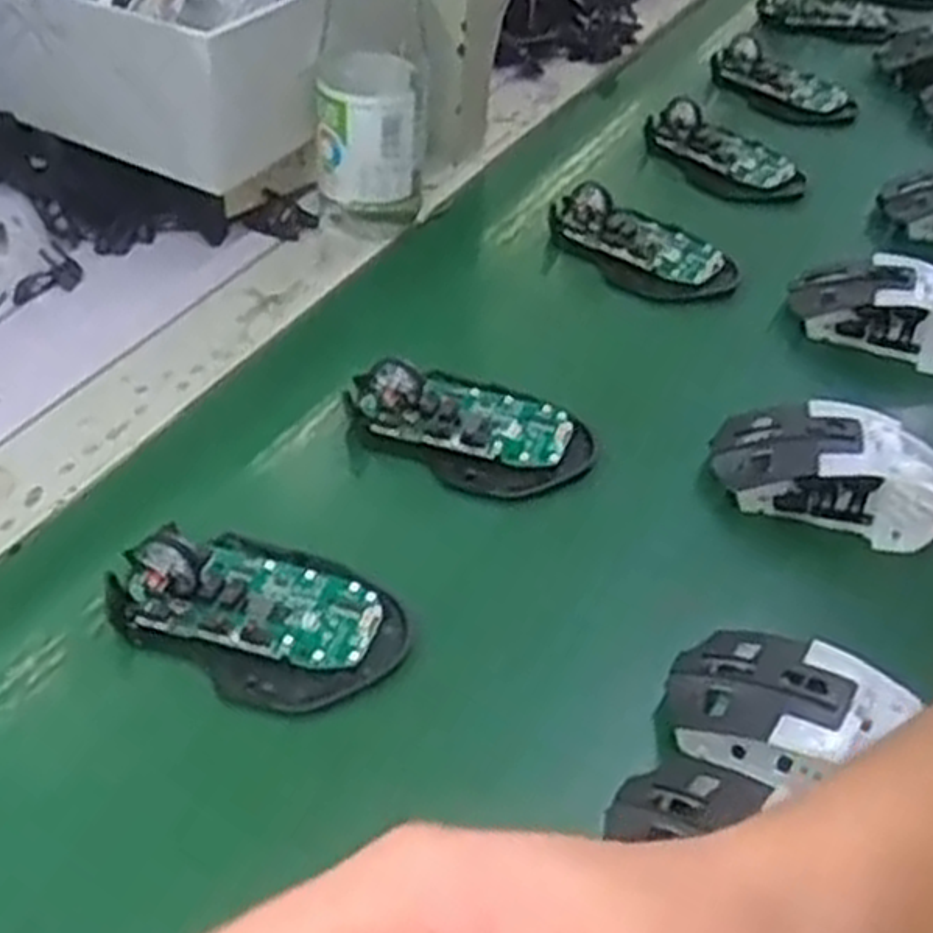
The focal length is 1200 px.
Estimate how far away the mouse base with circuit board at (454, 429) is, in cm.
56.8
